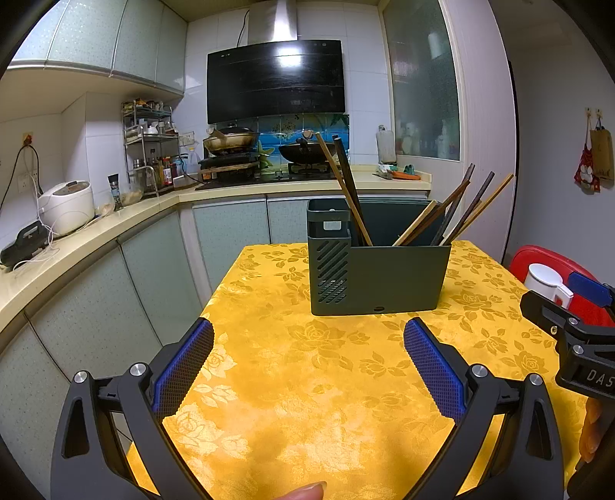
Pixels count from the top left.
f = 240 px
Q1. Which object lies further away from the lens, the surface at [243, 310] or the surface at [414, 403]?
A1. surface at [243, 310]

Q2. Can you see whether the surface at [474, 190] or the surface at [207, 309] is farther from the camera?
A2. surface at [474, 190]

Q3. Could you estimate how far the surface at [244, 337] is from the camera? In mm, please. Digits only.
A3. 316

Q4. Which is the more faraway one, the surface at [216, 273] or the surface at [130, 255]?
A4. surface at [216, 273]

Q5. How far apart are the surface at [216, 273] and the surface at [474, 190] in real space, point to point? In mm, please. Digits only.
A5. 1231

